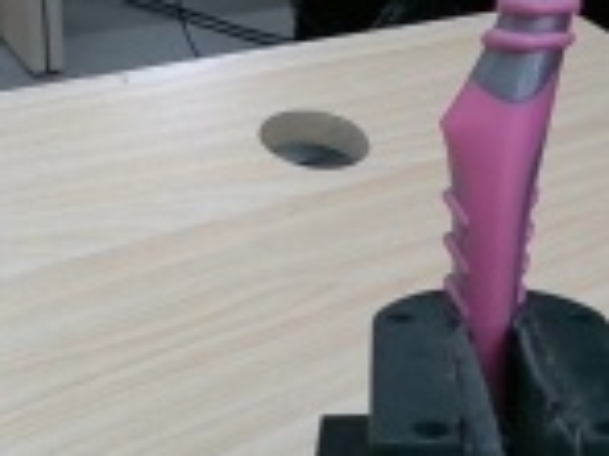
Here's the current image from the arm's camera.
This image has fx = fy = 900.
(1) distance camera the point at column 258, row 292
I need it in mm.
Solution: 321
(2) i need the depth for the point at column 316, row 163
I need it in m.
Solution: 0.423
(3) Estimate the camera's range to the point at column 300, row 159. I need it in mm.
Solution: 425
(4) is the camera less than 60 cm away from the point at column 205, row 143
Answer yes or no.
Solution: yes
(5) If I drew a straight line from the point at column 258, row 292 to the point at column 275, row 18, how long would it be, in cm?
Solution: 161.9
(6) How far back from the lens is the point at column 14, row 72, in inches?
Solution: 65.4
